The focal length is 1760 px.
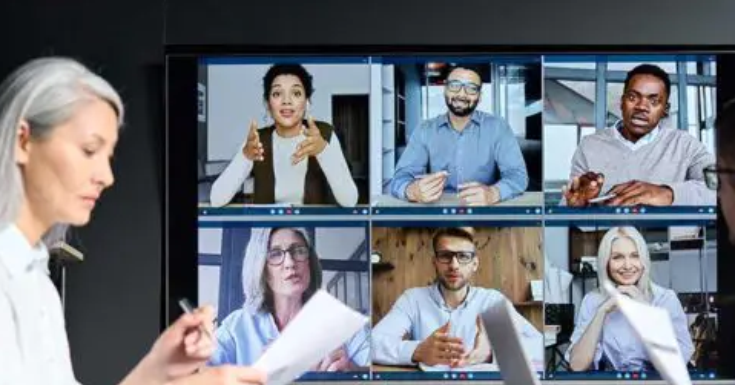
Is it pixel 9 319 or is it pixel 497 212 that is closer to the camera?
pixel 9 319

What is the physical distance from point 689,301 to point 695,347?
0.51 ft

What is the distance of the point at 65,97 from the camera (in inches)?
121

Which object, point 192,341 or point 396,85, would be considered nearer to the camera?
point 192,341

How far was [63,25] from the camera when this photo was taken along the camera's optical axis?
6.13m

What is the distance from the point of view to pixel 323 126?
234 inches

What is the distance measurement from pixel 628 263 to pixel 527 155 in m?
0.50

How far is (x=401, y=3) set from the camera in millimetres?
6072

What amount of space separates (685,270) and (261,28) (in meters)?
1.66

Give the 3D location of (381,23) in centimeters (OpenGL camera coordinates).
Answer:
(5, 58, -605)

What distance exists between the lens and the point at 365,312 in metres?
5.89

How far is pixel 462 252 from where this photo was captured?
19.4 feet

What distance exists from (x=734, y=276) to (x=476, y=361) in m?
0.91

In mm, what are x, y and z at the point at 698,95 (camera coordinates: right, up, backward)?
(1119, 327, -5925)

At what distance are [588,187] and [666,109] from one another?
0.37m

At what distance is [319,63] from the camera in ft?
19.7

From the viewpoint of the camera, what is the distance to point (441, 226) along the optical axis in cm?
591

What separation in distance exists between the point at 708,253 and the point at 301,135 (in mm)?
1426

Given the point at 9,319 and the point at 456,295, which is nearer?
the point at 9,319

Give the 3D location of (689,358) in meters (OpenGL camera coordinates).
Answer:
(1.07, -0.55, -5.83)

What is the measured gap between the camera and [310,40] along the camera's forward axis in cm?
606
